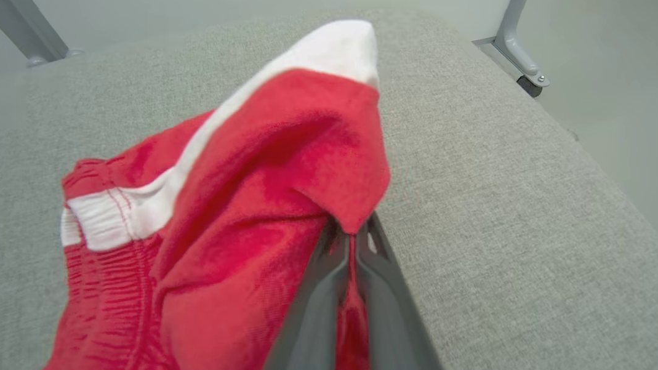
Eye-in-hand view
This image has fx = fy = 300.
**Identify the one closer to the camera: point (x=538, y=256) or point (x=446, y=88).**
point (x=538, y=256)

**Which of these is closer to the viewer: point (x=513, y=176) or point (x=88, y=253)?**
point (x=88, y=253)

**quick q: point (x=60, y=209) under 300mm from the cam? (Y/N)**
Y.

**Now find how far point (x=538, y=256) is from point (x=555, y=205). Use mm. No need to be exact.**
40

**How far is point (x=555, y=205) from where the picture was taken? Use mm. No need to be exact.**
179

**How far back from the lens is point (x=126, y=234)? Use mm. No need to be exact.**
158

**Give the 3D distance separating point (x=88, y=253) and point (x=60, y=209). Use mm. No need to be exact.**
45

